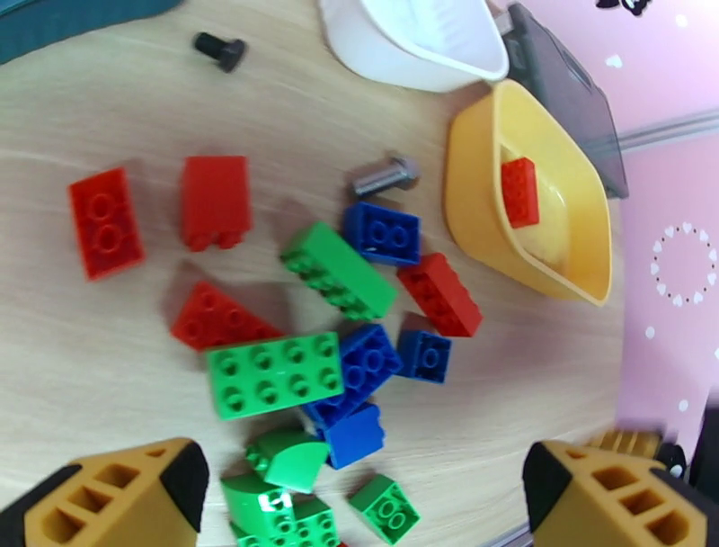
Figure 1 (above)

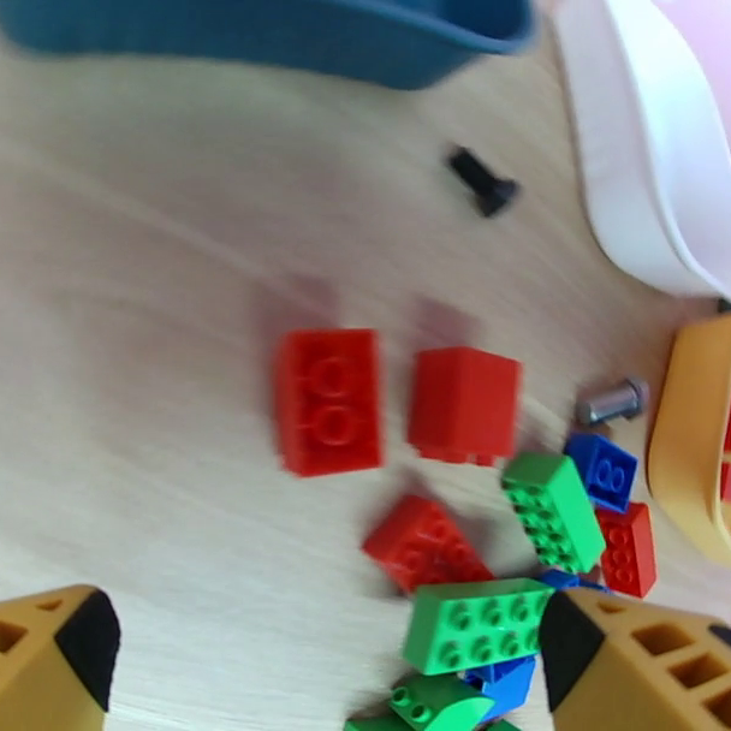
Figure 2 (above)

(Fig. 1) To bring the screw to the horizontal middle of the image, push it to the right.
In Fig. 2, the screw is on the right.
